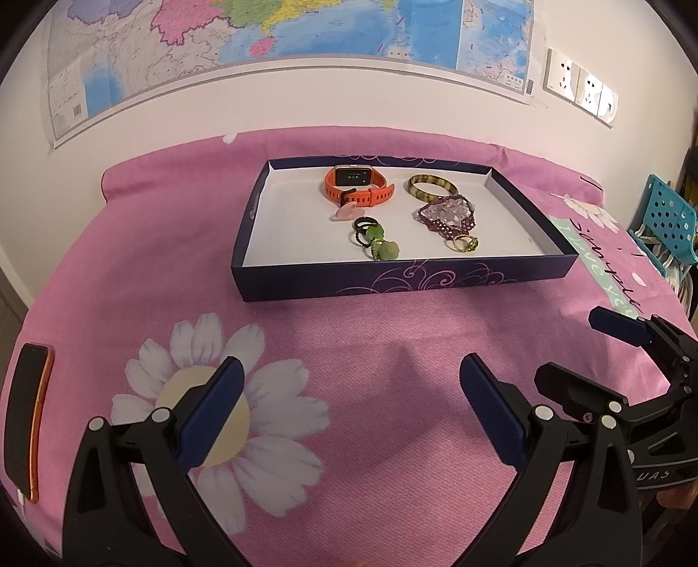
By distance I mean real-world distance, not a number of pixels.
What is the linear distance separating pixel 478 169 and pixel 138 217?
45.7 cm

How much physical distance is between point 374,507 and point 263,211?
0.841ft

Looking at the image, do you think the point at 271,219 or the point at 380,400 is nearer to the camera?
the point at 380,400

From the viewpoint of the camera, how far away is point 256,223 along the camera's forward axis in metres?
0.236

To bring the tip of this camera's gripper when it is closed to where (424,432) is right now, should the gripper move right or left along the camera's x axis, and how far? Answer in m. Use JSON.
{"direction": "right", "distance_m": 0.039}

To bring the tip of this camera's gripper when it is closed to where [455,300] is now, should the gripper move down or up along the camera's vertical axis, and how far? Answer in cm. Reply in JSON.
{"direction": "up", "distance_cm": 2.1}

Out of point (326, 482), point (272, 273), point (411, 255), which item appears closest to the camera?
point (326, 482)

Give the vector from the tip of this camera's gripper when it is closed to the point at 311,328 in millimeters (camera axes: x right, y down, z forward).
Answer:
(-25, -5, 35)

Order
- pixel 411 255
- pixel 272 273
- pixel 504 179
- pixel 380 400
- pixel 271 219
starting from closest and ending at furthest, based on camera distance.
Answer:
1. pixel 380 400
2. pixel 272 273
3. pixel 411 255
4. pixel 271 219
5. pixel 504 179

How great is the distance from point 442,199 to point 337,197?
10.6 centimetres

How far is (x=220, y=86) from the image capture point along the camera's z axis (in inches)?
10.90

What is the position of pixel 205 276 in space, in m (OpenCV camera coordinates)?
(-0.116, -0.005, 0.191)

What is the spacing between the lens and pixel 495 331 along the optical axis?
16.8cm

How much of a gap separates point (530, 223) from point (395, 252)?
184mm

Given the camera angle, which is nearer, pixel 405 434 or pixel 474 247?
pixel 405 434

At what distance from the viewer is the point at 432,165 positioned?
307 millimetres

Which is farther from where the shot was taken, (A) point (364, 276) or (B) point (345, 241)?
(B) point (345, 241)

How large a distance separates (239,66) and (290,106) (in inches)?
4.12

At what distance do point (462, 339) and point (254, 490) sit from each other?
0.153 metres

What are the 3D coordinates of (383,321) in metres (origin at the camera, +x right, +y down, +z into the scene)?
(0.021, 0.026, 0.172)

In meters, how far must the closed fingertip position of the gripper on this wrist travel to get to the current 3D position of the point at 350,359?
0.025

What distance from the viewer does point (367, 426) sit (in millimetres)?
125

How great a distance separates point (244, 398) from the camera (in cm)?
13.0

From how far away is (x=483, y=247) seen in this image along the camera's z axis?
0.232 meters

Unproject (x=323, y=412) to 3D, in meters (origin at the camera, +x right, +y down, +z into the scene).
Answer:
(-0.015, 0.069, 0.130)

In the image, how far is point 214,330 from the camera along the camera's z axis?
15.8 centimetres

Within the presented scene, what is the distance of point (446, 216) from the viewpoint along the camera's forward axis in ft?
0.803
